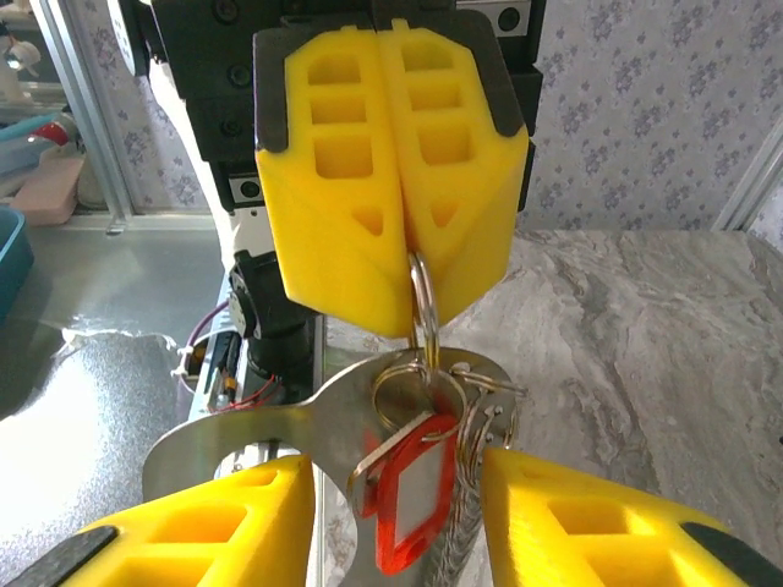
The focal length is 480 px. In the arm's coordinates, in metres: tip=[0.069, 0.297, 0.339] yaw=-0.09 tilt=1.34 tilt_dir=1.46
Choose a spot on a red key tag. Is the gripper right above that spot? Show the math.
Red key tag: pixel (417, 476)
Where the gripper would land: (398, 474)
Error right in the image ≈ 0.004 m
Error up in the image ≈ 0.000 m
Image right, in the arm's axes = (cos(yaw), sin(yaw)) = (cos(-0.09), sin(-0.09)) = (0.996, -0.090)
Image up, in the arm's axes = (-sin(yaw), cos(yaw)) = (0.090, 0.996)
Move = error right × image right + error up × image up = 0.004 × (0.996, -0.090) + 0.000 × (0.090, 0.996) = (0.004, 0.000) m
New position = tip + move = (0.069, 0.297) + (0.004, 0.000) = (0.073, 0.297) m
Length of the move = √(0.004² + 0.000²) = 0.004 m
Lined up (within 0.02 m)? 0.004 < 0.02, so yes
